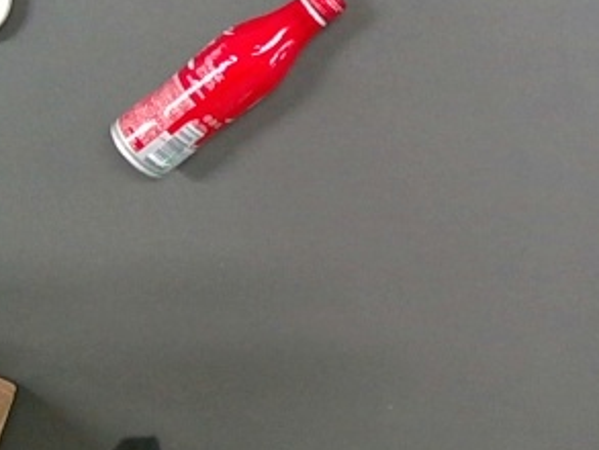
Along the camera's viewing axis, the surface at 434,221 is 606 millimetres out.
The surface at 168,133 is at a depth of 581 millimetres.
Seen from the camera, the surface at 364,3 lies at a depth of 578 millimetres.
